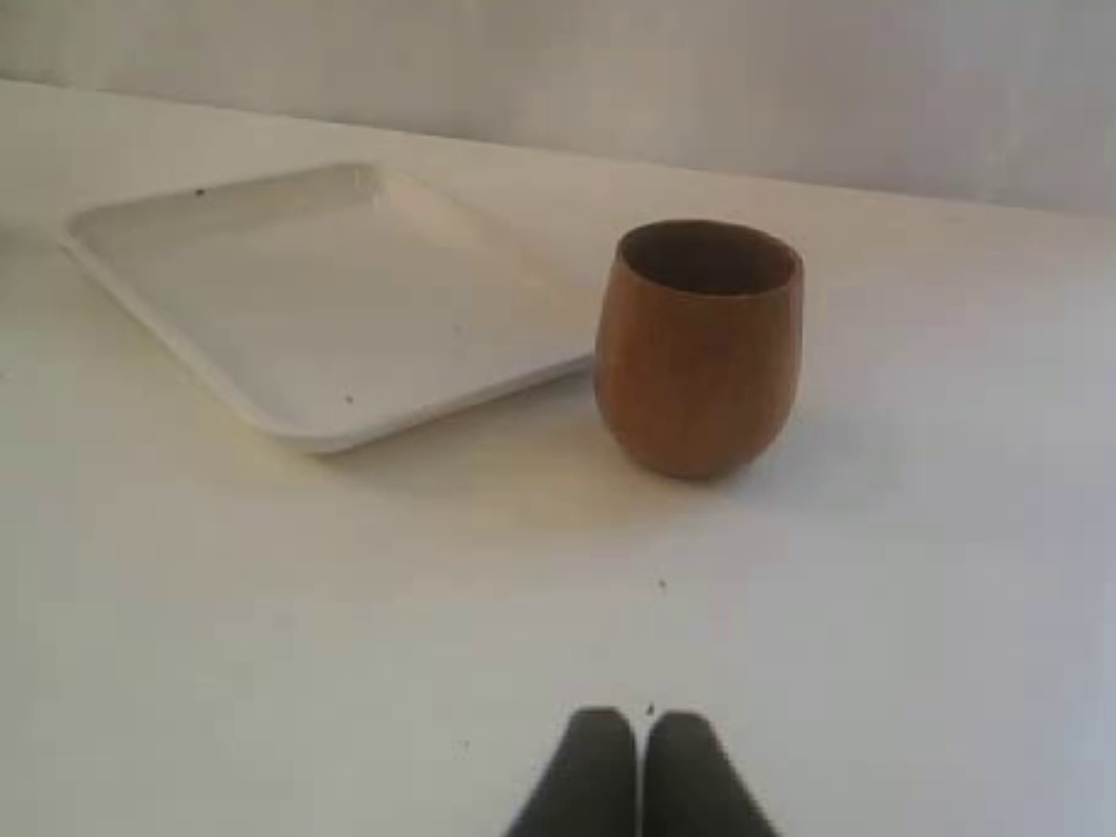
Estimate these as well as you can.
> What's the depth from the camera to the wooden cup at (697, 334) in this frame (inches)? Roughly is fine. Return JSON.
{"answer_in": 16}
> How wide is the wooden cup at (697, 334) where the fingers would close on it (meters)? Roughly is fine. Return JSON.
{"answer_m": 0.07}
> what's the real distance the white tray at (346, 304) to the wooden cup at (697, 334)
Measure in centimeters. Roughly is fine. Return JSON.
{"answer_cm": 21}
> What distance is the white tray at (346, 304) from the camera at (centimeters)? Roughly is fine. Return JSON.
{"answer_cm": 54}
